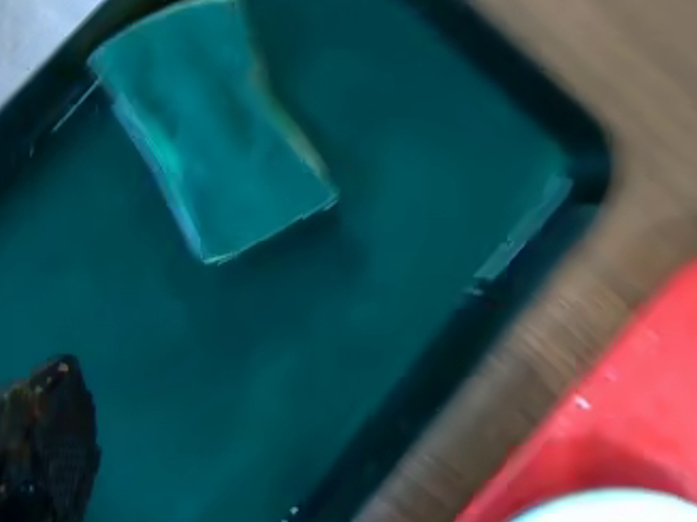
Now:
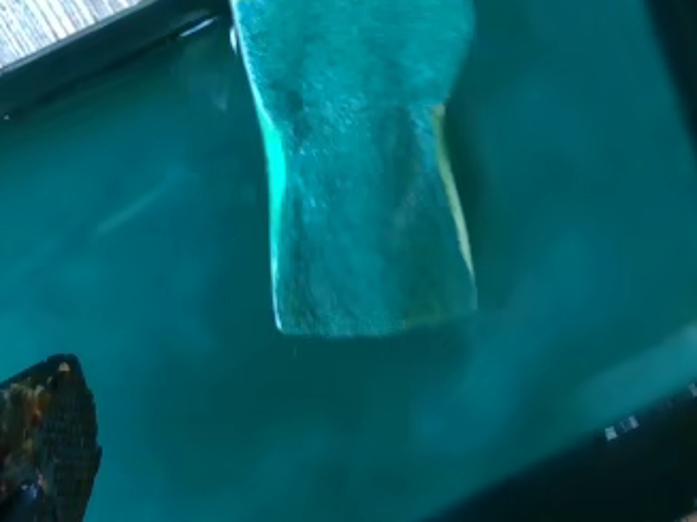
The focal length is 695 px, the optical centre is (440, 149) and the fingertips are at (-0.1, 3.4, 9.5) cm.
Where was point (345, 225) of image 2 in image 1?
[221, 171]
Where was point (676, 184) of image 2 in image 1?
[454, 75]
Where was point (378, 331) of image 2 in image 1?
[276, 231]
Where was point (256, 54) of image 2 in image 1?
[118, 83]
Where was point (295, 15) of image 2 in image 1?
[131, 52]
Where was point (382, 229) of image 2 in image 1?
[246, 164]
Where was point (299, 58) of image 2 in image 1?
[144, 75]
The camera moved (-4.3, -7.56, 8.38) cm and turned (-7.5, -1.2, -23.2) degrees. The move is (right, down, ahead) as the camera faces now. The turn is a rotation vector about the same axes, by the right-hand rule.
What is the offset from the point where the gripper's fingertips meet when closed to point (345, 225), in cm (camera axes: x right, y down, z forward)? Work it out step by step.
Match in image 1: (221, 171)
Lens distortion: small
Corrected for the turn = (221, 171) rotated by (7.5, 1.2, 23.2) degrees = (261, -4)
Parallax in y = -4 - 225 = -229 px
Pixels from centre = -4 - 149 = -153 px
Depth = (focal length * move down - pixels from centre * move ahead) / parallax = (695 * (-7.56) - (-153) * 8.38) / (-229) = (-5254.2 - (-1282.14)) / (-229) = -3972.06 / (-229) = 17.3 cm
Right of the camera = (x - centre x) * depth / focal length = (345 - 440) * 17.3 / 695 = -2.4 cm
Down from the camera = (y - centre y) * depth / focal length = (225 - 149) * 17.3 / 695 = 1.9 cm
From the fingertips = (right, down, depth) - fingertips = (-2.4, 1.9, 17.3) - (-0.1, 3.4, 9.5) = (-2.3, -1.5, 7.8) cm
Is that point where the fingertips would close? no
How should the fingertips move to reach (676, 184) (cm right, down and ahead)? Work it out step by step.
Match in image 1: (454, 75)
Lens distortion: small
Corrected for the turn = (454, 75) rotated by (7.5, 1.2, 23.2) degrees = (516, -2)
Parallax in y = -2 - 184 = -186 px
Pixels from centre = -2 - 149 = -151 px
Depth = (focal length * move down - pixels from centre * move ahead) / parallax = (695 * (-7.56) - (-151) * 8.38) / (-186) = (-5254.2 - (-1265.38)) / (-186) = -3988.82 / (-186) = 21.4 cm
Right of the camera = (x - centre x) * depth / focal length = (676 - 440) * 21.4 / 695 = 7.3 cm
Down from the camera = (y - centre y) * depth / focal length = (184 - 149) * 21.4 / 695 = 1.1 cm
From the fingertips = (right, down, depth) - fingertips = (7.3, 1.1, 21.4) - (-0.1, 3.4, 9.5) = (7.4, -2.3, 11.9) cm
Is that point where the fingertips would close? no
